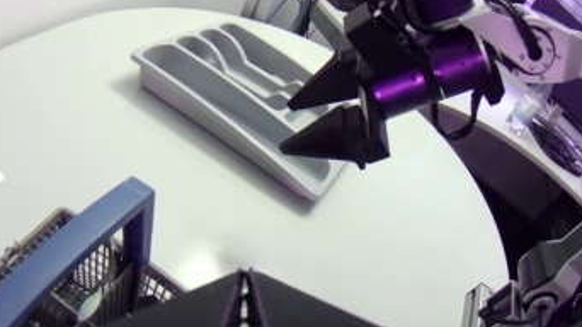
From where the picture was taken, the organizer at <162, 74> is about 53.5 cm away.
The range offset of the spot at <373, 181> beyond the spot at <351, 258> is 14.3 cm.
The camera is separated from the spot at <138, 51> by 55.3 cm.
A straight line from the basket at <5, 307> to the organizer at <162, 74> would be 47.1 cm long.
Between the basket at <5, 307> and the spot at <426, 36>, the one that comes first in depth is the basket at <5, 307>.
